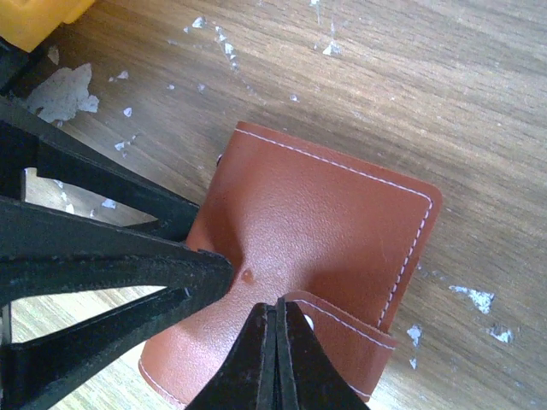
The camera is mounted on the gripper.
- dist the point at 70,192 to the point at 300,284 (centimeters): 13
- lens-to-point at 179,307 distance (centimeters): 10
- estimated depth of the point at 70,192 (centimeters): 16
- the point at 87,385 range from camera (centimeters): 15
- the point at 326,245 camera distance (centimeters): 10
- lens-to-point at 170,131 distance (centimeters): 15
- camera-to-point at 353,35 distance (centimeters): 12
- the point at 300,284 depth (centimeters): 11
